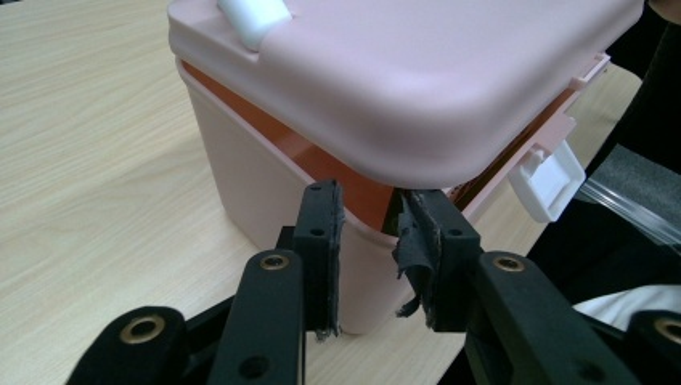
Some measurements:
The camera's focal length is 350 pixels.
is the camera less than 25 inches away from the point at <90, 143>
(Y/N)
Y.
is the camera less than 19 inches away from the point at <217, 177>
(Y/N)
Y.
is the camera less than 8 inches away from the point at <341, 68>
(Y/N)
Y.
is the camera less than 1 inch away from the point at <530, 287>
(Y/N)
N.
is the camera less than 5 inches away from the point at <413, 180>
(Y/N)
Y.
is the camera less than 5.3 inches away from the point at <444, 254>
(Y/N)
Y.
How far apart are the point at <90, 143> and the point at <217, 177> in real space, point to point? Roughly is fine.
~6 inches.
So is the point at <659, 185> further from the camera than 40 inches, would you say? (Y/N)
Y.
